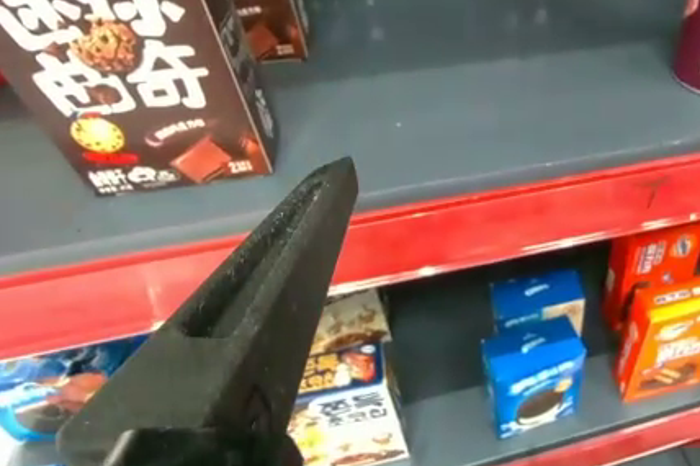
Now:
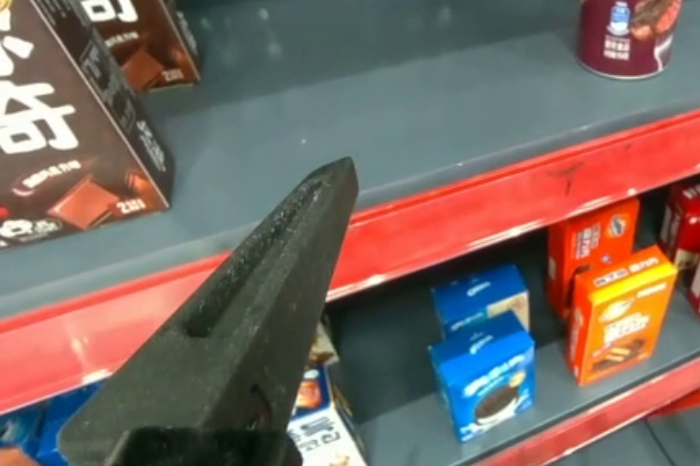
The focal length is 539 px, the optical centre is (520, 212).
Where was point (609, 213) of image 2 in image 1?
[677, 232]
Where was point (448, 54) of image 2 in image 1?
[543, 56]
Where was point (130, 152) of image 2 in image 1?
[247, 117]
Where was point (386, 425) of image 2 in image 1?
[431, 410]
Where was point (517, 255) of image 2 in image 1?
[580, 262]
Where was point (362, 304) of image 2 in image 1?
[419, 290]
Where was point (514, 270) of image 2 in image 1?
[574, 276]
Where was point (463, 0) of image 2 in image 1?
[562, 4]
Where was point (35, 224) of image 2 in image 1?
[158, 173]
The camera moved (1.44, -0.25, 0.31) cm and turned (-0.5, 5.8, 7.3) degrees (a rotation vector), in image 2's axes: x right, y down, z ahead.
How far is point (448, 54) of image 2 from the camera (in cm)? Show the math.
Same point in image 1: (543, 56)
Lens distortion: small
With the camera's turn undone = (543, 56) rotated by (0.5, -5.8, -7.3) degrees = (468, 52)
Parallax in x = 468 - 448 = 20 px
Pixels from centre = 468 - 520 = -52 px
Depth = (focal length × move right - pixels from centre × move ahead) / parallax = (539 × 1.44 - (-52) × 0.31) / 20 = (776.16 - (-16.12)) / 20 = 792.28 / 20 = 39.6 cm
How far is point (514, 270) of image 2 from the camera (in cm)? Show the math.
Same point in image 1: (574, 276)
Lens distortion: small
With the camera's turn undone = (574, 276) rotated by (0.5, -5.8, -7.3) degrees = (527, 267)
Parallax in x = 527 - 514 = 13 px
Pixels from centre = 527 - 520 = 7 px
Depth = (focal length × move right - pixels from centre × move ahead) / parallax = (539 × 1.44 - 7 × 0.31) / 13 = (776.16 - 2.17) / 13 = 773.99 / 13 = 59.5 cm
